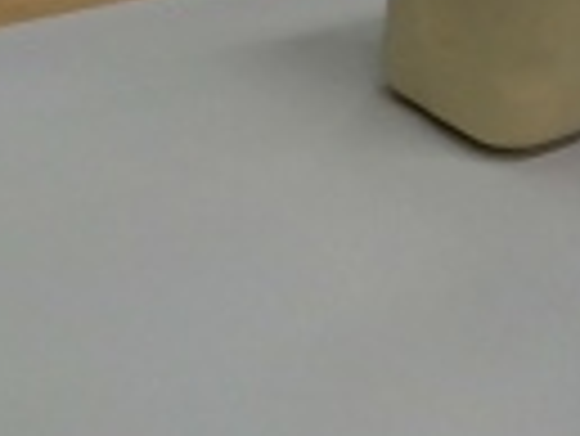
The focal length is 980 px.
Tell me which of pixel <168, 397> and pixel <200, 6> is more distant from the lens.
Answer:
Pixel <200, 6>.
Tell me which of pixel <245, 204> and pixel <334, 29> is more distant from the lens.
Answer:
Pixel <334, 29>.
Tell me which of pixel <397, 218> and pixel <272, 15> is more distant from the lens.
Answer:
Pixel <272, 15>.
